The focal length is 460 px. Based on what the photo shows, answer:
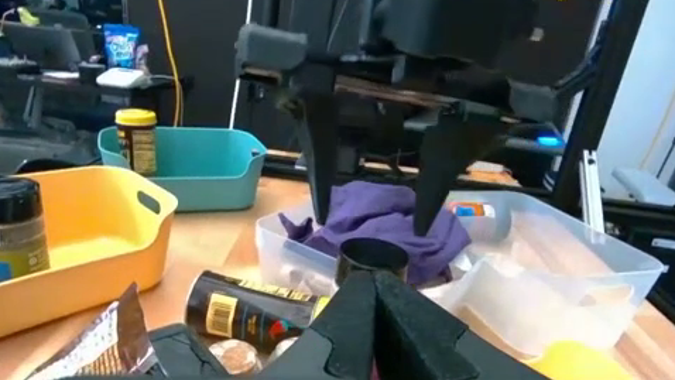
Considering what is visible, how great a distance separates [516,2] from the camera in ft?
0.666

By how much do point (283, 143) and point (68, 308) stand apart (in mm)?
875

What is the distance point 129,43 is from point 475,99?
8.001 feet

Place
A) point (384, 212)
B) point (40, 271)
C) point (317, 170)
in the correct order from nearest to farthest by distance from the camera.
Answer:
point (317, 170) → point (40, 271) → point (384, 212)

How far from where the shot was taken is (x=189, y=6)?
2.540m

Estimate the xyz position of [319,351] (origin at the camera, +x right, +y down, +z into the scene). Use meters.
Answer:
(-0.003, 0.024, 0.065)

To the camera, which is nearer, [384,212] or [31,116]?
[384,212]

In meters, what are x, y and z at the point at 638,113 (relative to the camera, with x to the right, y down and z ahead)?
(1.739, -0.437, 2.725)

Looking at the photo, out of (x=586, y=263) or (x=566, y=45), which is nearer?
(x=586, y=263)

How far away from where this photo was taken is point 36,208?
32.7 centimetres

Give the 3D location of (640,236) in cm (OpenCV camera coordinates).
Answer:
(48.8, 7.6, 75.0)

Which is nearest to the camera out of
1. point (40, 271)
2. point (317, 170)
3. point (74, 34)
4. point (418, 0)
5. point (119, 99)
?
point (418, 0)

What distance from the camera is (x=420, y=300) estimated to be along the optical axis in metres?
0.087

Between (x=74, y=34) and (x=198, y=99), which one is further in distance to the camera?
(x=198, y=99)

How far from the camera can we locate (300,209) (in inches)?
19.02

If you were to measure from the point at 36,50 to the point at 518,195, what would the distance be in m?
2.268

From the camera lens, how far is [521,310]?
0.393 metres

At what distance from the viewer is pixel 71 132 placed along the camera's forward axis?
300.1 centimetres

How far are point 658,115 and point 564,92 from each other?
100.08 inches

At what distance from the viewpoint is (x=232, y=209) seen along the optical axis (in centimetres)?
60.2

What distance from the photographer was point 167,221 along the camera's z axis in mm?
389

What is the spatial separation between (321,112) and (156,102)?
2.232 m

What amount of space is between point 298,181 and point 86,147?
2.813 m
